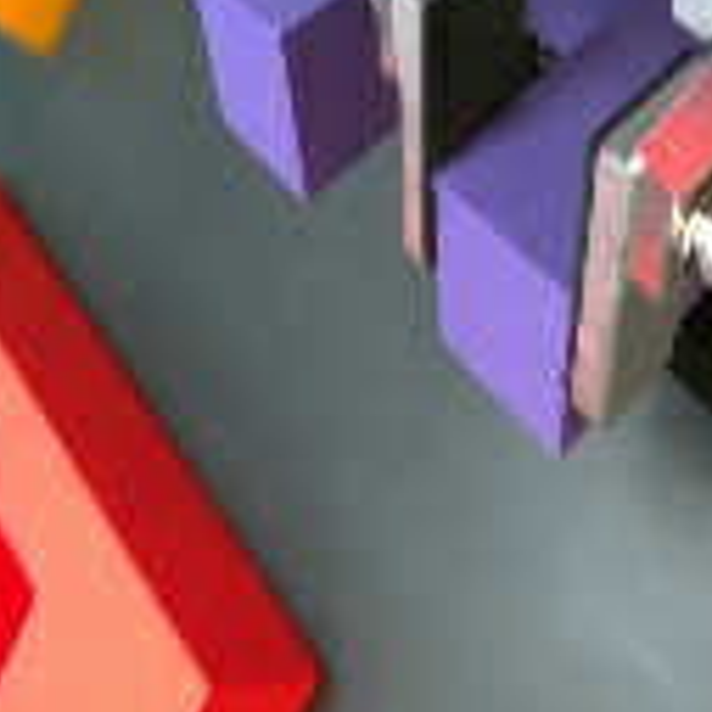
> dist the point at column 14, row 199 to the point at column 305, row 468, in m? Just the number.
0.174
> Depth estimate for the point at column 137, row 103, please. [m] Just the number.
0.353
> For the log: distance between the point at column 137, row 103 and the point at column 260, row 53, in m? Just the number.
0.183
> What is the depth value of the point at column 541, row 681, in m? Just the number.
0.233
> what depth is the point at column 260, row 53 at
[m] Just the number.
0.183
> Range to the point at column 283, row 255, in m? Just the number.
0.304
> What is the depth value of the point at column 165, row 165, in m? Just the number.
0.340
